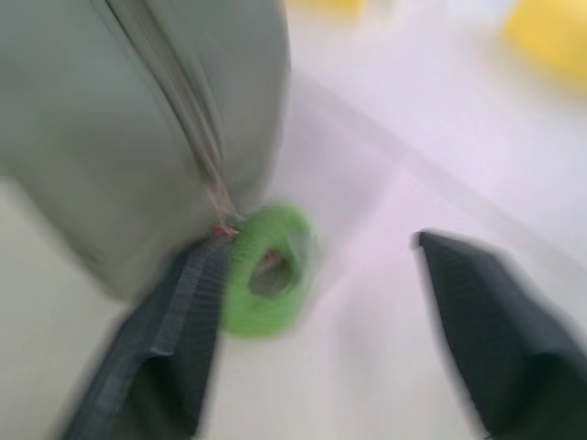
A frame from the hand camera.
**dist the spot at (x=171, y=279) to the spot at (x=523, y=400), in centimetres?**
I'd say 6.9 cm.

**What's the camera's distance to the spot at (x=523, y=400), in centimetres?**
About 6.4 cm from the camera.

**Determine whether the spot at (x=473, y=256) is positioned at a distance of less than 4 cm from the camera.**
Nope.

